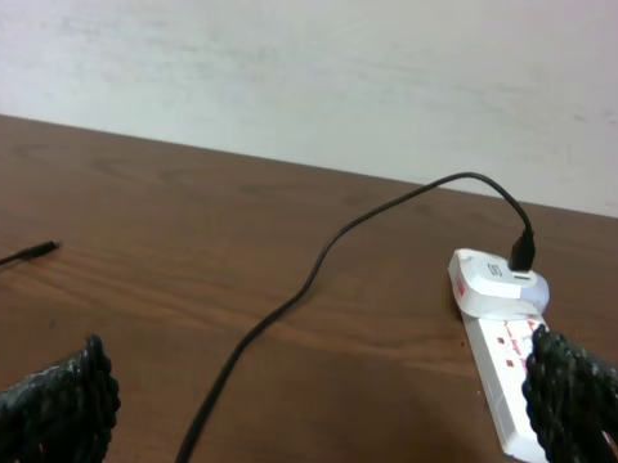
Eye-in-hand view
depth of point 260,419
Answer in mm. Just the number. 261
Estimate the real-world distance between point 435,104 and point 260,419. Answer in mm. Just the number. 459
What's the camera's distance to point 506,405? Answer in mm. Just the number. 264
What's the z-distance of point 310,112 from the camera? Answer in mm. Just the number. 578
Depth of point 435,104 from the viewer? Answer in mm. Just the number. 557
